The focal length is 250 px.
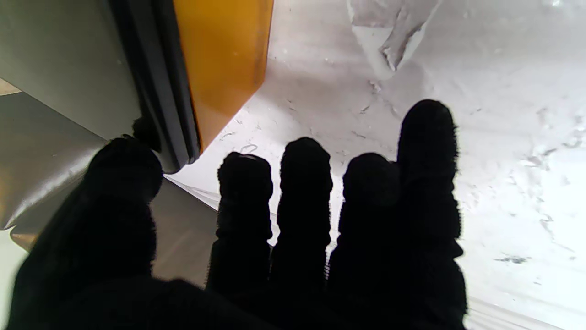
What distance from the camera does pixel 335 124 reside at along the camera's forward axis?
0.149 meters

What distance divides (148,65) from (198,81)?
0.022 metres

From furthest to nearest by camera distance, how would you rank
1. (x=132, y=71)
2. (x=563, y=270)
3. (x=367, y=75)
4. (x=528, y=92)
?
1. (x=563, y=270)
2. (x=367, y=75)
3. (x=528, y=92)
4. (x=132, y=71)

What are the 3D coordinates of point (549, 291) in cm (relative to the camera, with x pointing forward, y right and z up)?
(16.2, 17.2, -8.1)

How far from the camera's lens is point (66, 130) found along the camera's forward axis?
43.1cm

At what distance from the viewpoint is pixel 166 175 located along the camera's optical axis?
0.415 metres

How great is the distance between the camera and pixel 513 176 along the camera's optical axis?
117 mm

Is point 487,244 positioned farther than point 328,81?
Yes

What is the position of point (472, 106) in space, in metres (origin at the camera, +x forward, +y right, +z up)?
(0.104, 0.077, 0.026)

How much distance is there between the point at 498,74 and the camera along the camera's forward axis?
0.092m

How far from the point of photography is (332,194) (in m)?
0.204

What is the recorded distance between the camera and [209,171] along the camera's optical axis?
30.2 centimetres

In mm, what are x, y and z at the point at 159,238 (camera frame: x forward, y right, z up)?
(374, -196, -104)

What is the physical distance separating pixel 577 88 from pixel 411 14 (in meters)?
0.061

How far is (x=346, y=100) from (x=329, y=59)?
0.076 ft

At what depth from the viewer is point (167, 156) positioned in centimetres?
9.7

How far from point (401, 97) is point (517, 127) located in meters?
0.047

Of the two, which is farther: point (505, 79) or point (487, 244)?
point (487, 244)

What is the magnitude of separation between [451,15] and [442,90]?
2.9cm

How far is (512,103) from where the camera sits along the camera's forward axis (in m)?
0.096

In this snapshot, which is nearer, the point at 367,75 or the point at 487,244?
the point at 367,75

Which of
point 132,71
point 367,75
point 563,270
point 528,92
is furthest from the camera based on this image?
point 563,270

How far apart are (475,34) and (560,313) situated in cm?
21.5
